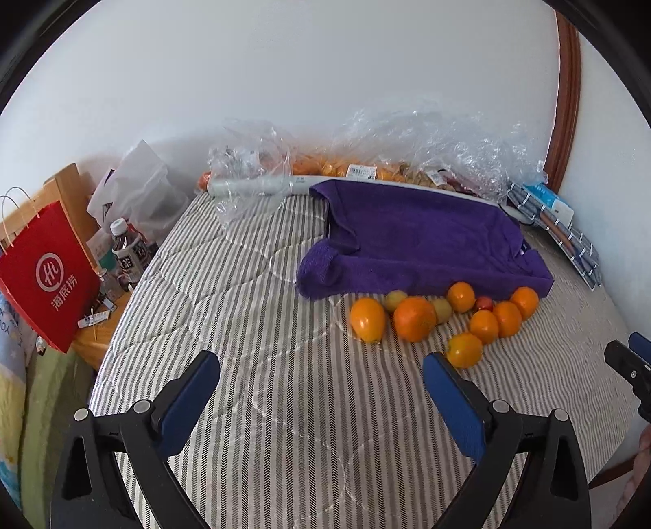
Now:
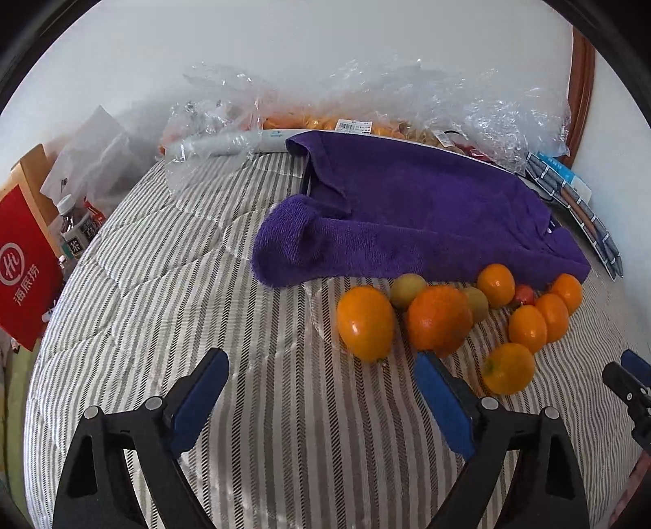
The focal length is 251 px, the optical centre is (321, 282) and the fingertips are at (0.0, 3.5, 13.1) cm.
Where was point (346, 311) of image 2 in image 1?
[356, 313]
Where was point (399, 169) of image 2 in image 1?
[397, 210]
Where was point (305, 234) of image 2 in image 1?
[330, 266]
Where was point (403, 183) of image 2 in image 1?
[399, 222]
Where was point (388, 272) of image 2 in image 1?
[385, 289]
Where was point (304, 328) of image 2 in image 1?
[330, 324]
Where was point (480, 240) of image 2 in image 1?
[458, 266]
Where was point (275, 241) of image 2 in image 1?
[311, 270]
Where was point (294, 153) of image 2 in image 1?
[315, 196]
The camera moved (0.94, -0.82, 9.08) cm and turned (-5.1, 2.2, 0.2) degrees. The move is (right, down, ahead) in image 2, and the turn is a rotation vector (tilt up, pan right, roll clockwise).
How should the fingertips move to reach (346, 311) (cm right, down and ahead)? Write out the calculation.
In image 1: (356, 313)
Lens distortion: small
With the camera's turn undone = (356, 313) rotated by (5.1, -2.2, -0.2) degrees = (346, 290)
Disparity in y = 290 − 311 = -21 px
Pixels from centre = 290 − 282 = 8 px
Depth = (focal length × move down − pixels from centre × move ahead) ÷ disparity = (251 × (-0.82) − 8 × 9.08) ÷ (-21) = (-205.82 − 72.64) ÷ (-21) = -278.46 ÷ (-21) = 13.3 cm
Right of the camera = (x − centre x) × depth ÷ focal length = (346 − 321) × 13.3 ÷ 251 = 1.3 cm
Down from the camera = (y − centre y) × depth ÷ focal length = (311 − 282) × 13.3 ÷ 251 = 1.5 cm
Offset = (right, down, depth) − fingertips = (1.3, 1.5, 13.3) − (0.0, 3.5, 13.1) = (1.3, -2.0, 0.2) cm
Between the fingers? maybe
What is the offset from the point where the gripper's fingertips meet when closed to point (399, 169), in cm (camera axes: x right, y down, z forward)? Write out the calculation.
In image 1: (397, 210)
Lens distortion: too large to triangulate
Estimated depth ≈ 28.5 cm
Right of the camera ≈ 9.9 cm
Down from the camera ≈ -14.4 cm
Offset = (right, down, depth) − fingertips = (9.9, -14.4, 28.5) − (0.0, 3.5, 13.1) = (9.9, -17.9, 15.4) cm
Between the fingers? no
